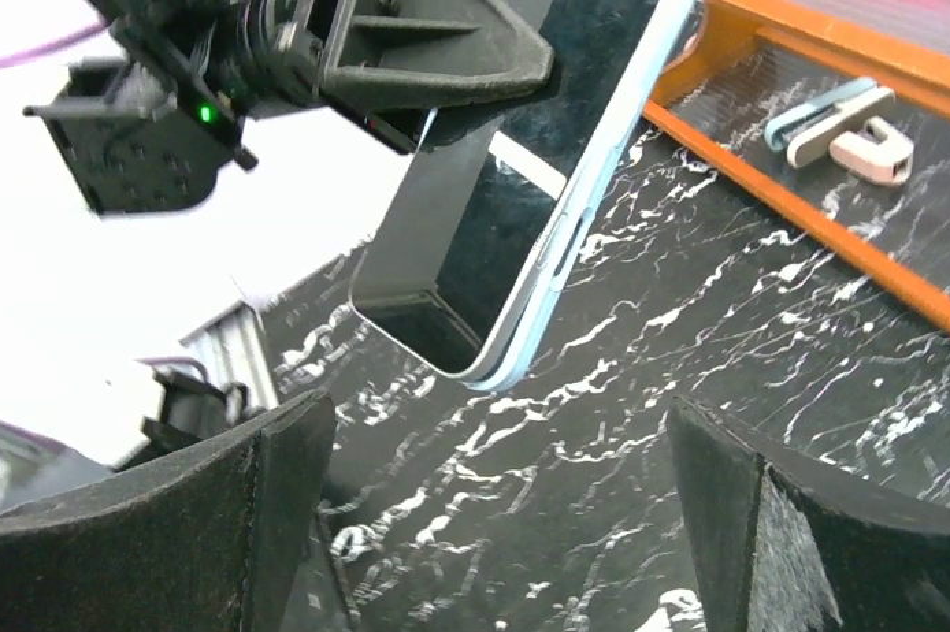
Planning a pinch grasp on the white clip at (872, 151): how wide is it? Round it.
roughly 6 cm
How far is it from the phone at (461, 274) over to the white clip at (872, 151)? Round it.
roughly 46 cm
Of the white clip at (872, 151) and the phone at (461, 274), which one is farther from the camera?
the white clip
